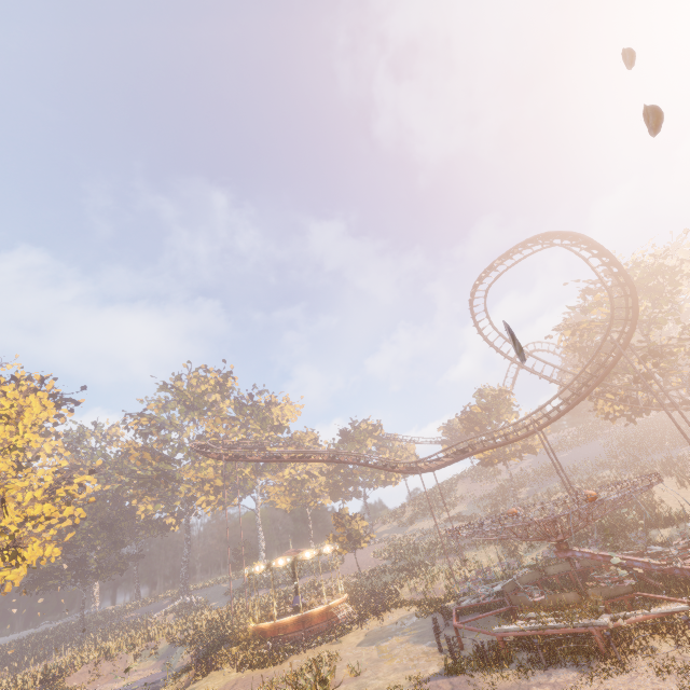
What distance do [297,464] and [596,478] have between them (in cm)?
4633

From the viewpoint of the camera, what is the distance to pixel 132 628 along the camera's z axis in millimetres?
45188

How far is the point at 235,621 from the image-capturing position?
104ft

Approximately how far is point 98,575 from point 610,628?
61.3 m

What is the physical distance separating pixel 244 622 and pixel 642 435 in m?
61.0

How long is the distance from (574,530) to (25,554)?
28853 millimetres

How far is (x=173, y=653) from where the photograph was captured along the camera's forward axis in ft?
101

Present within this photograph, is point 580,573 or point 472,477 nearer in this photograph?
point 580,573

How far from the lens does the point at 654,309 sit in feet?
105

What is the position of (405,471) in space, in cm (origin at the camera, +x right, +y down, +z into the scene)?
(579, 1204, 3278)

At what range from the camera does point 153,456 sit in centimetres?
5628

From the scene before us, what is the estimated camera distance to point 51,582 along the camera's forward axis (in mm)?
47656

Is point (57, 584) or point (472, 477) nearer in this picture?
point (57, 584)

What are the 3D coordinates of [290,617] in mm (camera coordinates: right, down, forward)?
(-3869, 19344, 24516)

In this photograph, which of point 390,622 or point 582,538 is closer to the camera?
point 390,622

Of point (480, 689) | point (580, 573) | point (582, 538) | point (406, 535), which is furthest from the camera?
point (406, 535)

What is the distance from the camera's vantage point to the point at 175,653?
99.5 ft

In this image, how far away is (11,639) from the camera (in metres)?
57.8

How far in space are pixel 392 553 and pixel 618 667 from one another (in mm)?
41803

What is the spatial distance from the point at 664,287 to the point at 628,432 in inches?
1630

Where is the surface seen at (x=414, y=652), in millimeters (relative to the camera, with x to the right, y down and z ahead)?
(3112, 13773, 15438)

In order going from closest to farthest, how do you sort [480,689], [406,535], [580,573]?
[480,689]
[580,573]
[406,535]

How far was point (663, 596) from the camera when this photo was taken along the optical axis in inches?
447
